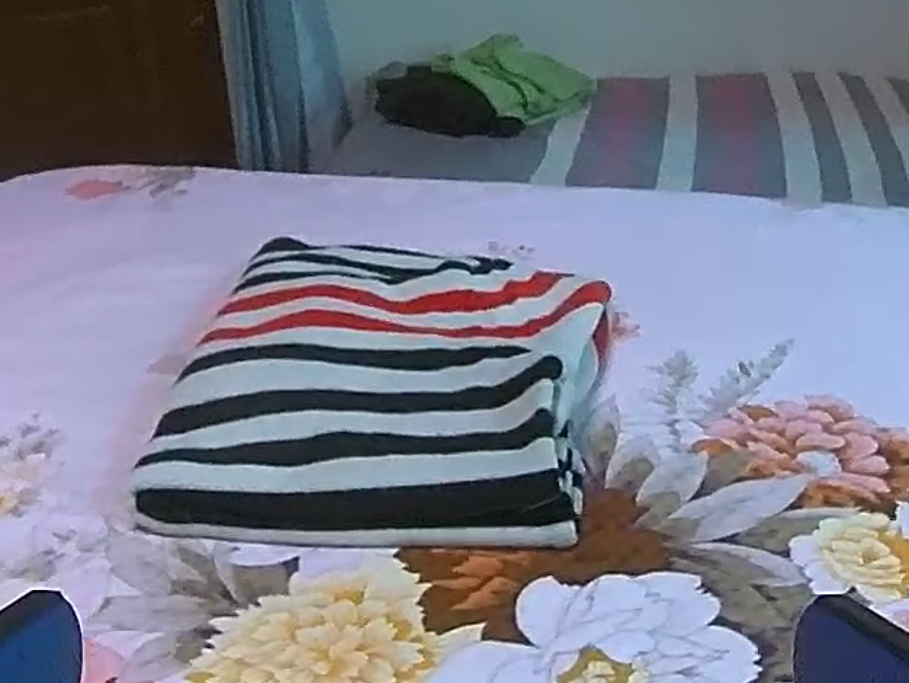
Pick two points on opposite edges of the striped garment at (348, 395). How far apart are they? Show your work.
Actual size ~ 22.3 cm
Edge pixels: (177, 381), (581, 415)
Size in the image = sqrt((581 - 177)**2 + (415 - 381)**2) = 405 px
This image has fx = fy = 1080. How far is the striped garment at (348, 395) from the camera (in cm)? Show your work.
Distance = focal length * actual size / size in the image = 1080 * 22.3 / 405 = 59.5 cm
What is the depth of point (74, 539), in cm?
50.3
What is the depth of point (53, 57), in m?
2.26
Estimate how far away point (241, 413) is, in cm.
56.0
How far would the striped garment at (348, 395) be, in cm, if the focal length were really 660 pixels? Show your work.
Distance = focal length * actual size / size in the image = 660 * 22.3 / 405 = 36.3 cm
